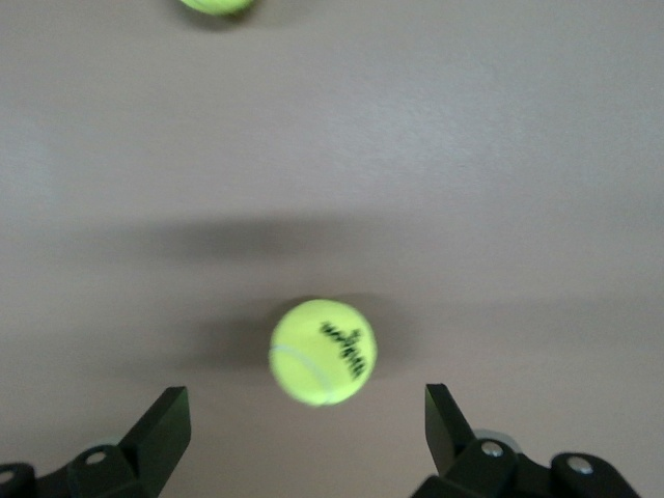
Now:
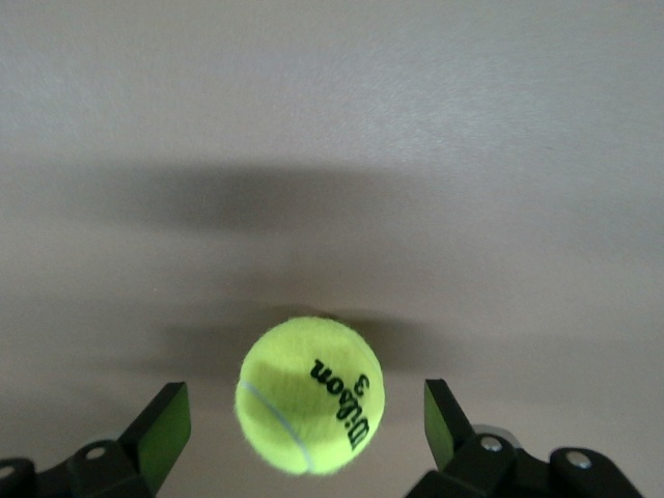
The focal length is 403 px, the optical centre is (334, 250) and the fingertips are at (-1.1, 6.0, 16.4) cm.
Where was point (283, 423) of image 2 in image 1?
[306, 366]
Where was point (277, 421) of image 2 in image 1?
[302, 365]
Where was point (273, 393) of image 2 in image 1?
[297, 348]
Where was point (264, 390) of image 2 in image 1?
[290, 347]
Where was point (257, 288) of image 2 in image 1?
[271, 291]
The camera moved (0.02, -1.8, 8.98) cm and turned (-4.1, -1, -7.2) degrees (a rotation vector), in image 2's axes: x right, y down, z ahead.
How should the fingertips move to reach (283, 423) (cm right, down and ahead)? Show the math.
In image 1: (306, 366)
Lens distortion: small
Corrected for the turn = (306, 366) rotated by (4.1, 1, 7.2) degrees = (301, 331)
Disparity in y = 331 - 423 = -92 px
Pixels from centre = 331 - 250 = 81 px
Depth = (focal length × move down - pixels from centre × move ahead) / disparity = (403 × (-1.8) - 81 × 8.98) / (-92) = (-725.4 - 727.38) / (-92) = -1452.78 / (-92) = 15.8 cm
Right of the camera = (x - centre x) × depth / focal length = (283 - 334) × 15.8 / 403 = -2.0 cm
Down from the camera = (y - centre y) × depth / focal length = (423 - 250) × 15.8 / 403 = 6.8 cm
Offset = (right, down, depth) - fingertips = (-2.0, 6.8, 15.8) - (-1.1, 6.0, 16.4) = (-0.9, 0.8, -0.6) cm
Between the fingers? yes
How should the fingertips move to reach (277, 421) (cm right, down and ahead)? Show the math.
In image 1: (302, 365)
Lens distortion: small
Corrected for the turn = (302, 365) rotated by (4.1, 1, 7.2) degrees = (297, 330)
Disparity in y = 330 - 421 = -91 px
Pixels from centre = 330 - 250 = 80 px
Depth = (focal length × move down - pixels from centre × move ahead) / disparity = (403 × (-1.8) - 80 × 8.98) / (-91) = (-725.4 - 718.4) / (-91) = -1443.8 / (-91) = 15.9 cm
Right of the camera = (x - centre x) × depth / focal length = (277 - 334) × 15.9 / 403 = -2.2 cm
Down from the camera = (y - centre y) × depth / focal length = (421 - 250) × 15.9 / 403 = 6.7 cm
Offset = (right, down, depth) - fingertips = (-2.2, 6.7, 15.9) - (-1.1, 6.0, 16.4) = (-1.1, 0.7, -0.5) cm
Between the fingers? yes
